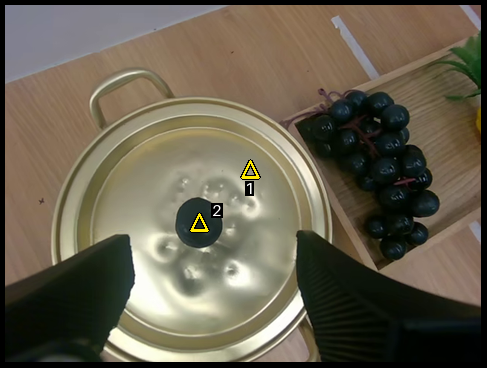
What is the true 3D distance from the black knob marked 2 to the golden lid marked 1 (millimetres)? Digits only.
59
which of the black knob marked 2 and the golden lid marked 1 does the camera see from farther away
golden lid
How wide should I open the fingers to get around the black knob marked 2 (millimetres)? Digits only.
26
